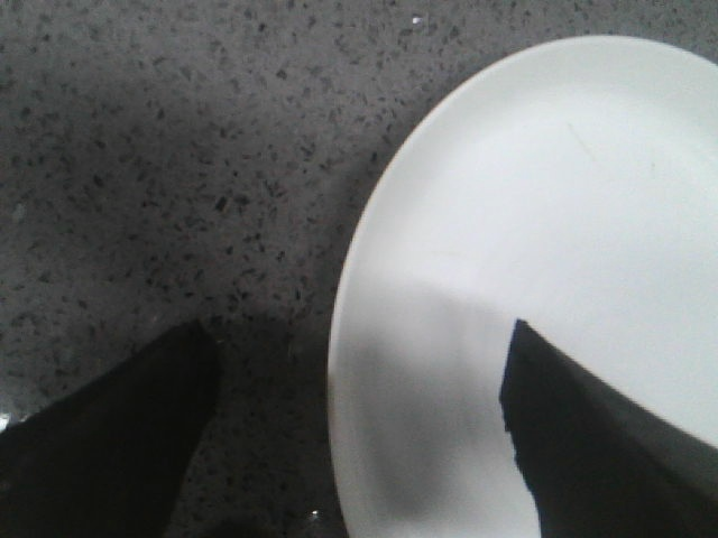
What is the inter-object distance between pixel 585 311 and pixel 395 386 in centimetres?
6.2

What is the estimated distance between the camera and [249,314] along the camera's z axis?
0.439 ft

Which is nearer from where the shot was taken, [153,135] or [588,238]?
[153,135]

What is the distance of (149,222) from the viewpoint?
13.0 cm

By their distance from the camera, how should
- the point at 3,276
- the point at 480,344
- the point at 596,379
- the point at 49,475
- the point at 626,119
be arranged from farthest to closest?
1. the point at 626,119
2. the point at 480,344
3. the point at 3,276
4. the point at 596,379
5. the point at 49,475

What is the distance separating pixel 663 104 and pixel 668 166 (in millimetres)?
20

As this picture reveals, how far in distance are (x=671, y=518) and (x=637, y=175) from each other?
0.132m

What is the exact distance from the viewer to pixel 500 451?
0.146 metres

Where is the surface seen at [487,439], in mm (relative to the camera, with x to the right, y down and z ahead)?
(34, 52, 146)

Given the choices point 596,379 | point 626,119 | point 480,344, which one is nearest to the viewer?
point 596,379

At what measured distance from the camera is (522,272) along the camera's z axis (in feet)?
0.510

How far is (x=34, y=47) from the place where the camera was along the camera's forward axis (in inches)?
5.06

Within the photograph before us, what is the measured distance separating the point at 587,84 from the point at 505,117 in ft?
0.096

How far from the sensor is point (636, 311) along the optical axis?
0.166 m

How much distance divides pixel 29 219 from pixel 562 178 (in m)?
0.140

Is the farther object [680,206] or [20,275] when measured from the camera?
[680,206]

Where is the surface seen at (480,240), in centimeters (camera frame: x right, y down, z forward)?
(3.4, -0.1, 15.3)

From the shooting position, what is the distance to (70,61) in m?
0.130

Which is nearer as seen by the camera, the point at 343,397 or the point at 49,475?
the point at 49,475

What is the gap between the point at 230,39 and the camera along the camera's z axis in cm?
14.3

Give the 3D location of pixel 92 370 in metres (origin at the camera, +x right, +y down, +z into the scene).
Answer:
(-0.059, 0.028, 0.122)

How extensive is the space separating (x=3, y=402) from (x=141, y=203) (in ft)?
0.167

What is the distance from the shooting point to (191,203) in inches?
5.26
